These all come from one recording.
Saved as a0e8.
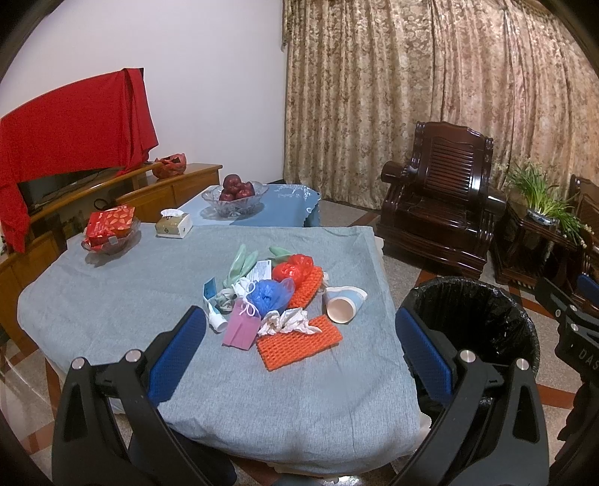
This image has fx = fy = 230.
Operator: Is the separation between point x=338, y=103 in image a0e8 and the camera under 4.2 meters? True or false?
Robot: True
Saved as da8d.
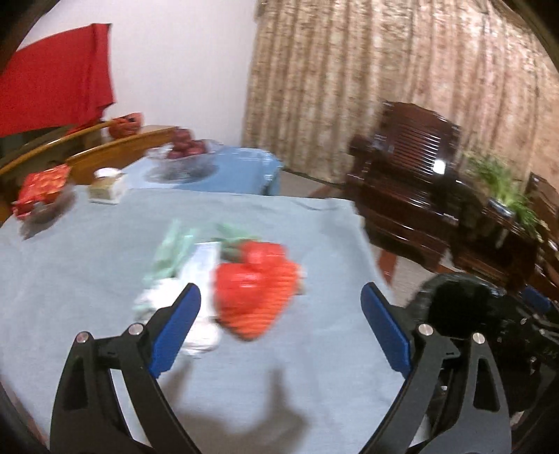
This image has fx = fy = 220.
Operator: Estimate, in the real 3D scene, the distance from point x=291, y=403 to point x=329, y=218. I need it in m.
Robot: Approx. 0.360 meters
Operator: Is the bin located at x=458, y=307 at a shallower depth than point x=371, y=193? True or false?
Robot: True
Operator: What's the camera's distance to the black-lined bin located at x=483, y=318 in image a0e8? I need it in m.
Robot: Approx. 0.417 meters
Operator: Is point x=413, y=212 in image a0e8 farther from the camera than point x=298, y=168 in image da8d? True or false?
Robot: False
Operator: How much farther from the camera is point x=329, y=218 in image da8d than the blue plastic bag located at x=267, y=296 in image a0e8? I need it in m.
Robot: 0.081 meters
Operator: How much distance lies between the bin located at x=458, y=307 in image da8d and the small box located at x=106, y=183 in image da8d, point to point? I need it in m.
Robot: Approx. 0.886 meters
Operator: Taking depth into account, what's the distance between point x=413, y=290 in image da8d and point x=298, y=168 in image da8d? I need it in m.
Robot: Approx. 1.748 meters
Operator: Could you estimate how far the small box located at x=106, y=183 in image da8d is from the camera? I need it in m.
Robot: Approx. 0.422 meters
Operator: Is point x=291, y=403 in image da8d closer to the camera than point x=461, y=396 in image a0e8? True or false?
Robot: False
